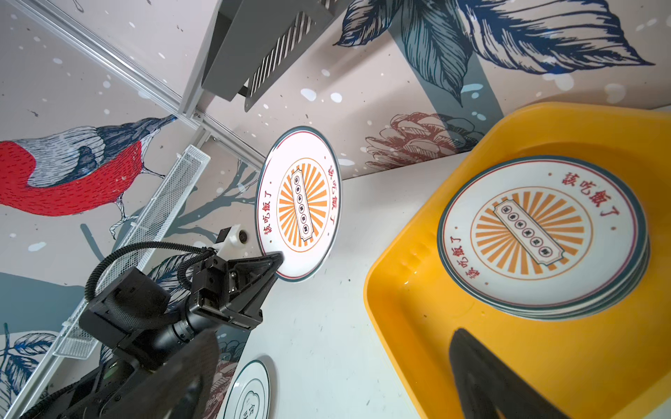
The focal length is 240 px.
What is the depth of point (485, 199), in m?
0.323
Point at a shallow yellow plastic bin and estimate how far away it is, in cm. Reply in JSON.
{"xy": [595, 362], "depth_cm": 22.3}
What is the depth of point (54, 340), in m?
0.479
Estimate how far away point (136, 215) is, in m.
0.586
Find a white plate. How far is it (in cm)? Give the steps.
Pixel: (297, 207)
Opposite edges: (286, 280), (310, 128)
Apparent size = sqrt((310 - 286)**2 + (280 - 128)**2) = 154 px
Actual size ~ 18.0 cm
Depth = focal length * actual size / apparent size = 240 * 18.0 / 154 = 28.1 cm
